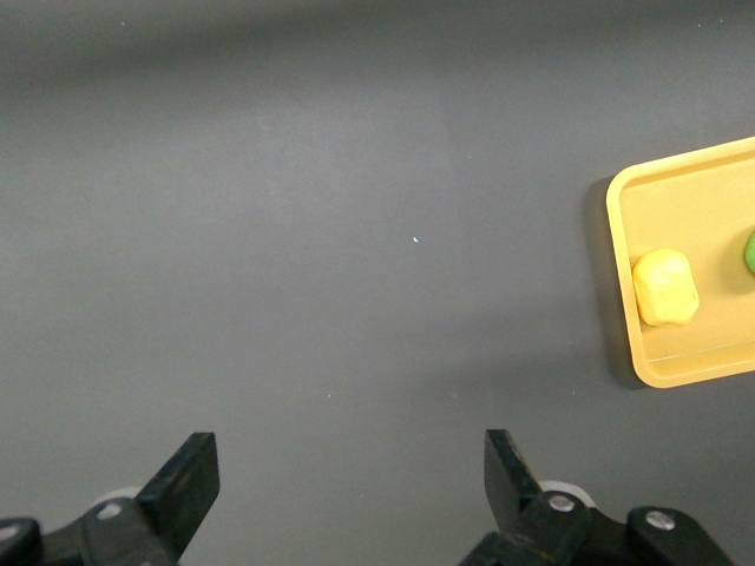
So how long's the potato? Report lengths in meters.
0.081 m.
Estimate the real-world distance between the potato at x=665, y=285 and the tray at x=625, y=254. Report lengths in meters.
0.053 m.
